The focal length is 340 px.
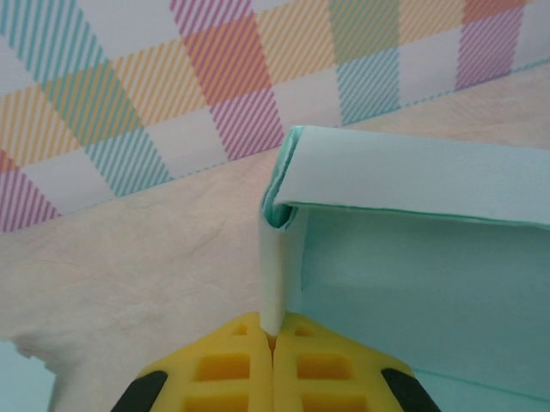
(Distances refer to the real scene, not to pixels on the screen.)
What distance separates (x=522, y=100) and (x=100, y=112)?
0.53m

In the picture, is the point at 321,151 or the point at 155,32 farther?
the point at 155,32

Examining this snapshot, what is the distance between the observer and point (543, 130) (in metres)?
0.37

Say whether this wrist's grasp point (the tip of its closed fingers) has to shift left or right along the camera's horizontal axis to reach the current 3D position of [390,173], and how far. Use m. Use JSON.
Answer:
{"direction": "right", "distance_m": 0.026}

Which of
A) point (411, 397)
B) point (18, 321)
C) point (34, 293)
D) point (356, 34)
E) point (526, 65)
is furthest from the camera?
point (526, 65)

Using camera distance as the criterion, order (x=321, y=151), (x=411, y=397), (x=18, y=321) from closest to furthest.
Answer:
(x=411, y=397)
(x=321, y=151)
(x=18, y=321)

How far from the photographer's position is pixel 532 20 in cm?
45.4

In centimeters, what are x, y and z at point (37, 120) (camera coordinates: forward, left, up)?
(40.9, 28.5, 10.6)

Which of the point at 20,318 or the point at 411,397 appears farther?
the point at 20,318

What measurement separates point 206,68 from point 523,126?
1.243 ft

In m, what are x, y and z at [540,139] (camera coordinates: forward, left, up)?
(0.363, -0.295, 0.074)

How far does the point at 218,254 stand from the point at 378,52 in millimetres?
330

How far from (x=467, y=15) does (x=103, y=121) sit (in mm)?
486

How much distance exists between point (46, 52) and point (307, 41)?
0.30 metres

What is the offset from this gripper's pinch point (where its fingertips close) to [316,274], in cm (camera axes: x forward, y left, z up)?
(3.9, -1.7, 0.9)

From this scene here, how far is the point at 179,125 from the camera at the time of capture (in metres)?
0.45

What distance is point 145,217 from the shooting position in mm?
428

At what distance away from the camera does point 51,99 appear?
1.302ft

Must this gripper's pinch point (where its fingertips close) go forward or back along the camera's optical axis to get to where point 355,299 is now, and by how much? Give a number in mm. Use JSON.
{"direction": "forward", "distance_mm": 43}

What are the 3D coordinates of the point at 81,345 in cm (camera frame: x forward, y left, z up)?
(31.0, 17.5, -12.9)

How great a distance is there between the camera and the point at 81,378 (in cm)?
28.6

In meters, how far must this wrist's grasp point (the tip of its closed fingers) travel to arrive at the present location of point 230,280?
0.24

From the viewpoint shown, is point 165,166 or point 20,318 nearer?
point 20,318

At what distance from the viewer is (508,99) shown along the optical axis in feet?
1.41

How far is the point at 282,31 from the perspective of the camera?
40.1cm

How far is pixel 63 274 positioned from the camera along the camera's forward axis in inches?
15.23

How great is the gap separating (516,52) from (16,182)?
28.35 inches
